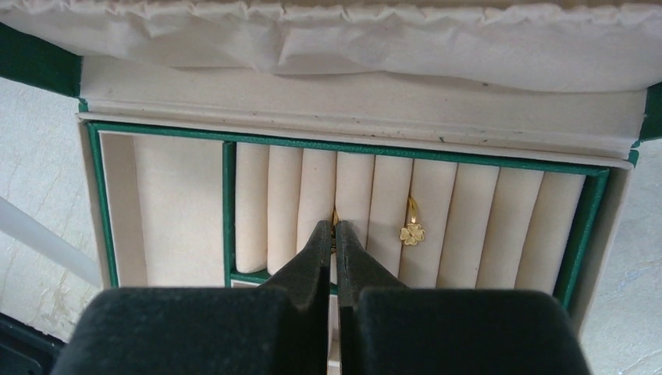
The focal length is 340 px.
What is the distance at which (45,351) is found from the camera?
0.921 feet

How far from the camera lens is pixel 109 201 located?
0.537 ft

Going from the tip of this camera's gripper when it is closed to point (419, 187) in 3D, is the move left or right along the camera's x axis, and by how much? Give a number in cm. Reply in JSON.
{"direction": "right", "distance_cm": 3.5}

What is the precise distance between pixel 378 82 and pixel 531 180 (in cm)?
7.0

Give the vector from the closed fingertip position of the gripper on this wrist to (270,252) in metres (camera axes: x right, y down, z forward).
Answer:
(-0.029, 0.012, 0.007)

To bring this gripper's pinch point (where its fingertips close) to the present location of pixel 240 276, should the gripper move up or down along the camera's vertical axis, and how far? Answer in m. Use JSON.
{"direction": "down", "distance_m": 0.024}

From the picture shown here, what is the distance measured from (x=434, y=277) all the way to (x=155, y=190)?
0.144 meters

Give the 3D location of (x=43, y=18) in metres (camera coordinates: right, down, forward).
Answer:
(-0.086, -0.051, 0.099)

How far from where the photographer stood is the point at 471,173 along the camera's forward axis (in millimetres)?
133

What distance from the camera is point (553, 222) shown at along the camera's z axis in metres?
0.132

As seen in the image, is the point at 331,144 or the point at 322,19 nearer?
the point at 322,19

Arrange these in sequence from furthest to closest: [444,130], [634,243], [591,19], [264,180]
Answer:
[634,243], [264,180], [444,130], [591,19]

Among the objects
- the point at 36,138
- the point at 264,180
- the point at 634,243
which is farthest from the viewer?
the point at 36,138

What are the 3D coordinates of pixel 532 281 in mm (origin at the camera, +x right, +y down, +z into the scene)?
(81, 37, 140)

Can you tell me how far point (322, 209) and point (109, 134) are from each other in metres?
0.105

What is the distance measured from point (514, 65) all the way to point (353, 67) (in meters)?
0.049

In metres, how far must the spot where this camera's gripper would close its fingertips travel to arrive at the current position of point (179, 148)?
0.085

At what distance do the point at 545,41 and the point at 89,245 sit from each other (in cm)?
29.4

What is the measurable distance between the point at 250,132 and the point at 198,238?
0.075m

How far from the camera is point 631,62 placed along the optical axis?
0.090 m

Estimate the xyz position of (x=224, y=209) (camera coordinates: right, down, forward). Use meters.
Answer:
(-0.051, 0.008, 0.153)

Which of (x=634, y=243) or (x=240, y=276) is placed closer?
(x=240, y=276)

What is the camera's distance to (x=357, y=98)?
0.128 m

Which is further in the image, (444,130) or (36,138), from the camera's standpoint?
(36,138)

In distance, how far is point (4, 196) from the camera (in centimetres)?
24.7

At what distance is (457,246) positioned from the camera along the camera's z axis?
142mm

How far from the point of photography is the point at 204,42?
0.102m
